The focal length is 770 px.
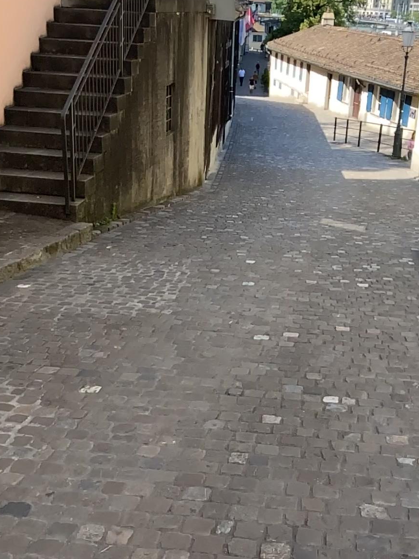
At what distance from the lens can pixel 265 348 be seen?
443 cm

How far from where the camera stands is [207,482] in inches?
114

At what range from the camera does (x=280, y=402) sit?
12.0 feet

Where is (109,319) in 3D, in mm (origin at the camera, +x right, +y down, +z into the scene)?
(-622, 249, 4917)

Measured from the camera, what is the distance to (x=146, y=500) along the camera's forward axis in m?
2.77

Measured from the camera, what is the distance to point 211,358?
4.24 metres

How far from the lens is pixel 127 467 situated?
3004mm

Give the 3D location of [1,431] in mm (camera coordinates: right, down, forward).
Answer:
(-865, 633, 3306)

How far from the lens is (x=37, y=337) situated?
4.54 metres

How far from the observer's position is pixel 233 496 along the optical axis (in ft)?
9.15

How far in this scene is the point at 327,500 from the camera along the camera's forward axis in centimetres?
277
